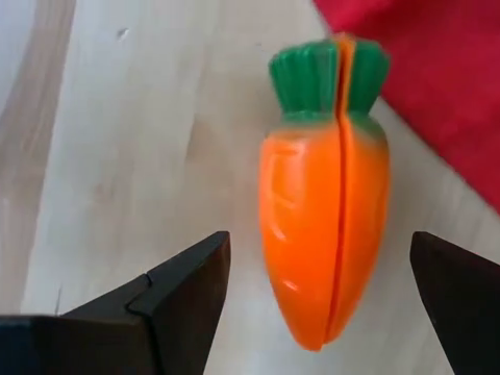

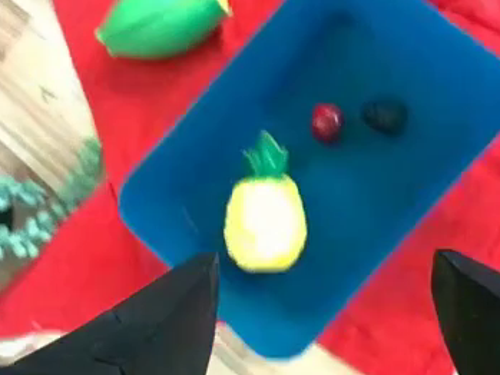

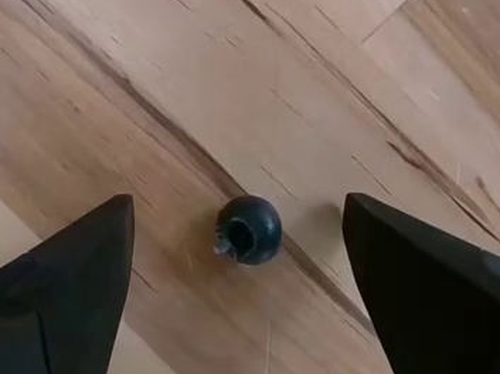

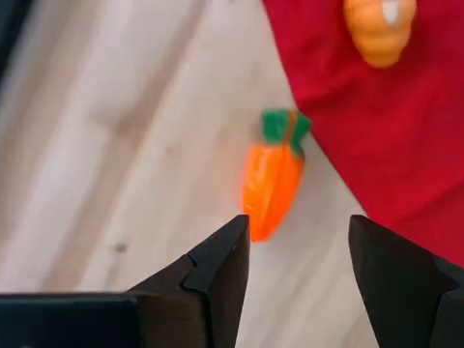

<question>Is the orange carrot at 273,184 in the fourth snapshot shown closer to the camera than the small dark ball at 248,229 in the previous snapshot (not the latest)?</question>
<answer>No</answer>
